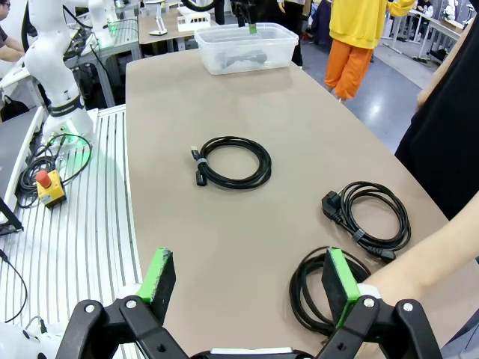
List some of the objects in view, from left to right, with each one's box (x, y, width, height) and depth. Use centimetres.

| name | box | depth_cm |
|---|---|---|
| coiled black cable | [17, 134, 76, 74] | 74.3 |
| yellow emergency stop box | [37, 170, 30, 38] | 63.3 |
| coiled black cable | [192, 136, 80, 54] | 51.5 |
| clear plastic bin | [195, 23, 104, 52] | 74.9 |
| coiled black cable | [289, 247, 81, 89] | 39.6 |
| coiled black cable | [323, 181, 88, 82] | 46.2 |

